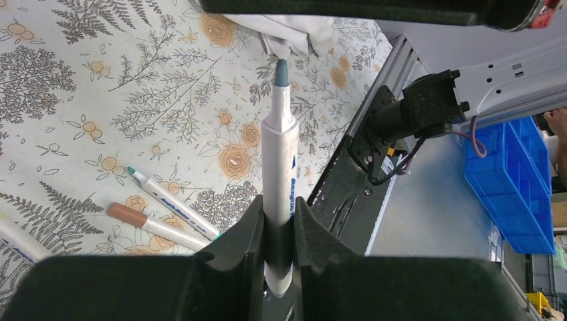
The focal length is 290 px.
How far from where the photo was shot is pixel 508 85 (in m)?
0.358

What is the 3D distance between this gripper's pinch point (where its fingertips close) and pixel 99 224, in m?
0.184

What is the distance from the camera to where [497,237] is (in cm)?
75.3

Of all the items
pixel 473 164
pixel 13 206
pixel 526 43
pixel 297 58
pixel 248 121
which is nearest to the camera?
pixel 13 206

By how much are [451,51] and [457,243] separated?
1.431 ft

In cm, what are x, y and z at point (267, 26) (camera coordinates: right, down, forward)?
(-2.3, -18.7, 39.3)

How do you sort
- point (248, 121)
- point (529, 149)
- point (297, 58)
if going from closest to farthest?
point (248, 121)
point (297, 58)
point (529, 149)

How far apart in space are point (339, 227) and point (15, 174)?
35.4 centimetres

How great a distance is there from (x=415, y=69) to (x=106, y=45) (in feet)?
2.106

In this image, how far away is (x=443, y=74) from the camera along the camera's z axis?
1.300 ft

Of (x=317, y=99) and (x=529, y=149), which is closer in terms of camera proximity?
(x=317, y=99)

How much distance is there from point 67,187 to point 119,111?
82mm

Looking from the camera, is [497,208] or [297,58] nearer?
[297,58]

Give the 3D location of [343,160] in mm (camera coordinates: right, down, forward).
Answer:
(91, -3, 448)

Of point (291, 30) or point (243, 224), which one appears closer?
point (243, 224)

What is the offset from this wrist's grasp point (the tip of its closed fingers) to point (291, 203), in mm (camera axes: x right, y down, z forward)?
(5, -4, -41)

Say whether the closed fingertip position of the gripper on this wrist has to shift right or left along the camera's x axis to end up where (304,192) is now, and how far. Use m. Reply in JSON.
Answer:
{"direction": "right", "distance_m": 0.029}

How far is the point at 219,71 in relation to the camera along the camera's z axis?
35.1cm

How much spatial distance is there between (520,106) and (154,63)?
0.743 meters

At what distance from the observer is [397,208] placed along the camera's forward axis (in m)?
0.506

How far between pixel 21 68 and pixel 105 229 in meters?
0.150

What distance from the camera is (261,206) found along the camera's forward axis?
12.0 centimetres

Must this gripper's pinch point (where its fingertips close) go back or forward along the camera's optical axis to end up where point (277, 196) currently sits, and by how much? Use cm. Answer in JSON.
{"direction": "back", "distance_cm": 4.6}

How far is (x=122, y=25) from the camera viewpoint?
29.3 cm

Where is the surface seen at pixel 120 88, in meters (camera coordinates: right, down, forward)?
(-0.159, -0.072, 0.278)

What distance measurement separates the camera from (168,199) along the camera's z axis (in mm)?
272

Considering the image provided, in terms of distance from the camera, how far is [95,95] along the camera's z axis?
264 mm
